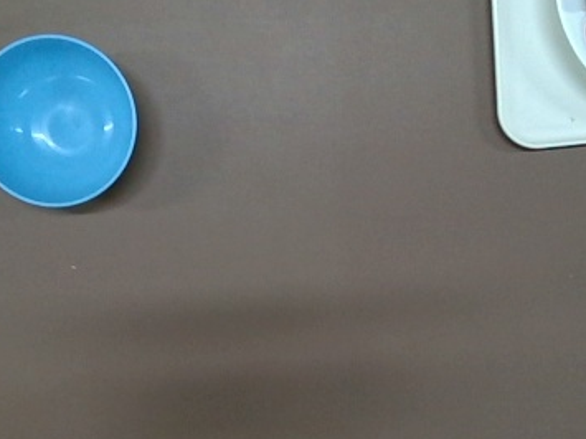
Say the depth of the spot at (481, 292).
Approximately 57.4 centimetres.

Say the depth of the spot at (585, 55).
Approximately 55.2 centimetres.

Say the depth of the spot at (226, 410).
Approximately 57.3 centimetres.

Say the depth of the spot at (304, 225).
Approximately 56.2 centimetres.

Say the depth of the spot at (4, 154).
Approximately 51.6 centimetres.

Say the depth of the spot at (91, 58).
Approximately 50.4 centimetres.

